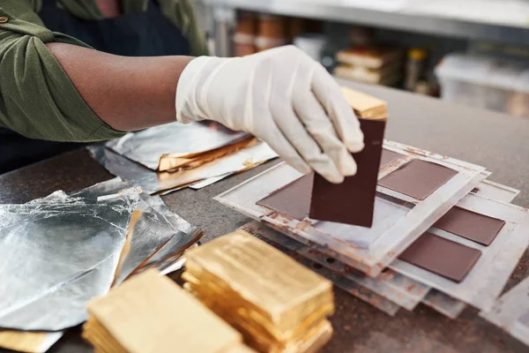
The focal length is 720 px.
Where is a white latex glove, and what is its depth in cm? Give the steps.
Pixel: (275, 106)
Edges: (185, 69), (361, 143)
Size in pixels = √((361 − 185)² + (143 − 69)²) = 191 px
Real size ≈ 19.0 cm
Depth = focal length × real size / size in pixels = 720 × 19.0 / 191 = 71.6 cm
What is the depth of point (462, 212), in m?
0.785
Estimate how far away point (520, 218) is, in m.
0.781
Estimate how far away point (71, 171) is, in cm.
91.7
